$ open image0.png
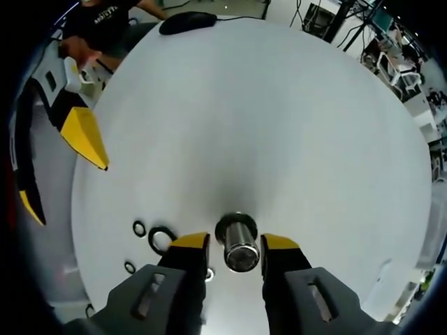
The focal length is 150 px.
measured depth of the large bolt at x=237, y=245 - 7 cm.
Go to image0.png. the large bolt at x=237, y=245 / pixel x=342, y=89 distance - 25 cm.
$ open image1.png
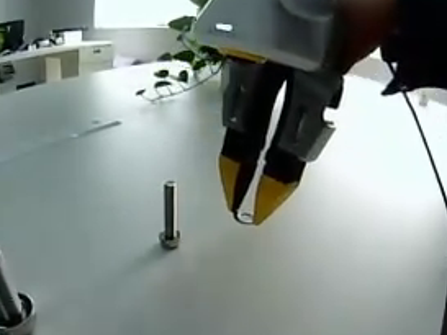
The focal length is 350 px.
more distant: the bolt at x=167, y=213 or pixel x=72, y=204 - Pixel x=72, y=204.
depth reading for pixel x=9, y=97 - 90 cm.
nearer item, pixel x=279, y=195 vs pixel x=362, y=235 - Pixel x=279, y=195.
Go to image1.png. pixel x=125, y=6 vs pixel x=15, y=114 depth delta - 344 cm.
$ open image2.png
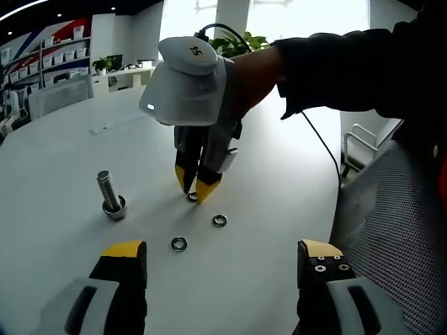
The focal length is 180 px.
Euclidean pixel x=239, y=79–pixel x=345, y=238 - 25 cm.
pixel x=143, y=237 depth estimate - 19 cm.
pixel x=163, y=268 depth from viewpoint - 16 cm.
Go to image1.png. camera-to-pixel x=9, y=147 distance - 51 cm.
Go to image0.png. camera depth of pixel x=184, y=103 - 15 cm.
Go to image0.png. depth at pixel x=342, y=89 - 15 cm.
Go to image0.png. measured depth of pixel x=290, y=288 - 4 cm.
